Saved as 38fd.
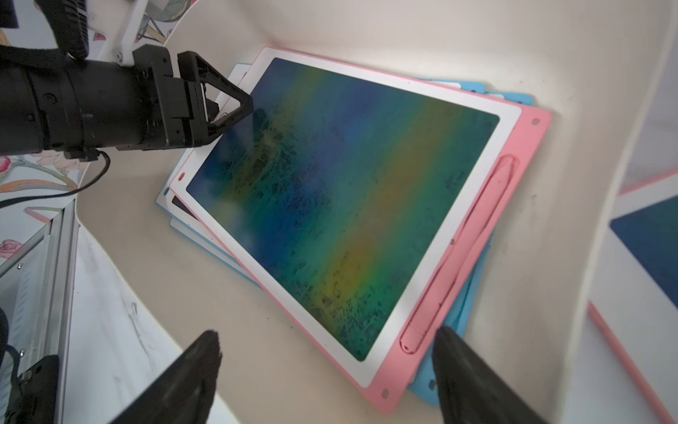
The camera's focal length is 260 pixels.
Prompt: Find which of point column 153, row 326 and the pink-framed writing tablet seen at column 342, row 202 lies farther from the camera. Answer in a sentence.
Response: Between point column 153, row 326 and the pink-framed writing tablet seen at column 342, row 202, the object deeper in the scene is point column 153, row 326.

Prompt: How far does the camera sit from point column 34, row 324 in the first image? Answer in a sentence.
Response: The distance between the lens and point column 34, row 324 in the first image is 32.5 centimeters.

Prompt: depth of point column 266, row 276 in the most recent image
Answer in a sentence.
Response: Relative to the camera, point column 266, row 276 in the most recent image sits at a depth of 19.2 centimeters.

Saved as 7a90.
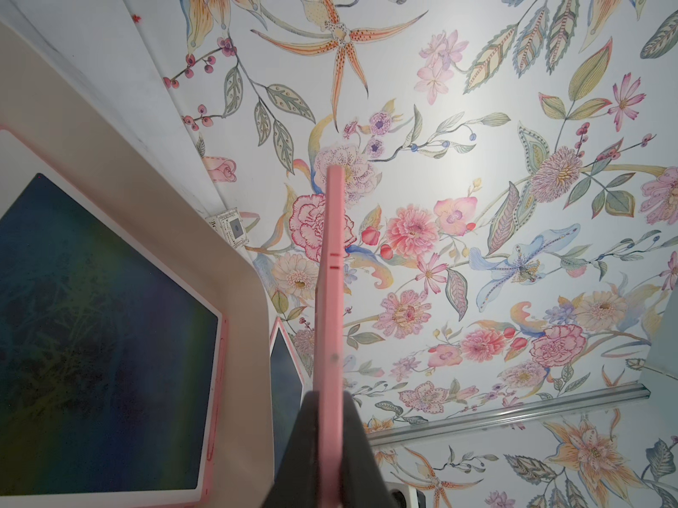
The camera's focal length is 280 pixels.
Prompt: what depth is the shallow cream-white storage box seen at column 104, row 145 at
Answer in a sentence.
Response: In camera coordinates, the shallow cream-white storage box seen at column 104, row 145 has a depth of 20.6 centimeters.

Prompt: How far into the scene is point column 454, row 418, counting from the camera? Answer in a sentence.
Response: The camera sees point column 454, row 418 at a depth of 96.1 centimeters.

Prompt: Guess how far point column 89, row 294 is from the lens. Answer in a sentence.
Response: From where the picture was taken, point column 89, row 294 is about 20.4 centimeters away.

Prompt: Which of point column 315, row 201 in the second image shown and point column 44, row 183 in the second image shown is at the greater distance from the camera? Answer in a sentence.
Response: Comparing point column 315, row 201 in the second image shown with point column 44, row 183 in the second image shown, the object at greater depth is point column 315, row 201 in the second image shown.

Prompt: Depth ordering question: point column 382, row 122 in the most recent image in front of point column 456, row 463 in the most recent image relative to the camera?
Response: Yes

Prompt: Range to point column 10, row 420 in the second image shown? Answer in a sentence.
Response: Relative to the camera, point column 10, row 420 in the second image shown sits at a depth of 14.8 centimeters.

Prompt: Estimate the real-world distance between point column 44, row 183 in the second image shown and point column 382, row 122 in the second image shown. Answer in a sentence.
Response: The 3D distance between point column 44, row 183 in the second image shown and point column 382, row 122 in the second image shown comes to 44.5 centimeters.

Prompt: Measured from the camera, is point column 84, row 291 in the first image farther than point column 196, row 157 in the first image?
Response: Yes

